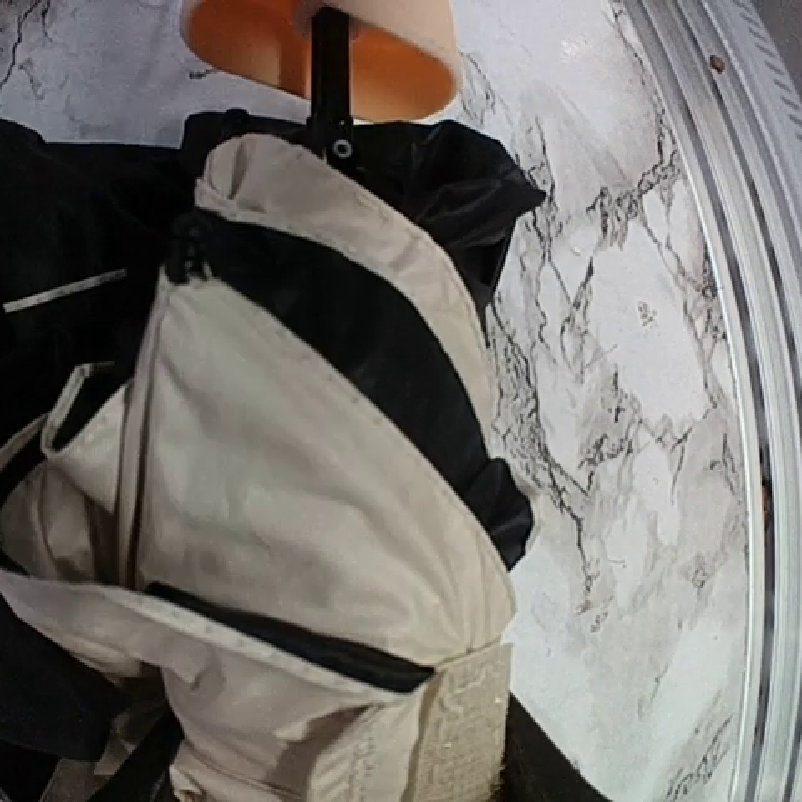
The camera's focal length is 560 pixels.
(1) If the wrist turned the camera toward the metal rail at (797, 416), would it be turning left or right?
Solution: Right.
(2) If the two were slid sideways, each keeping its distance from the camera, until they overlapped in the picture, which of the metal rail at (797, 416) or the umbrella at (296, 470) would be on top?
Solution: The umbrella.
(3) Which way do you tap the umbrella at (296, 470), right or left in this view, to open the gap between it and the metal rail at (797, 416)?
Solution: Left.
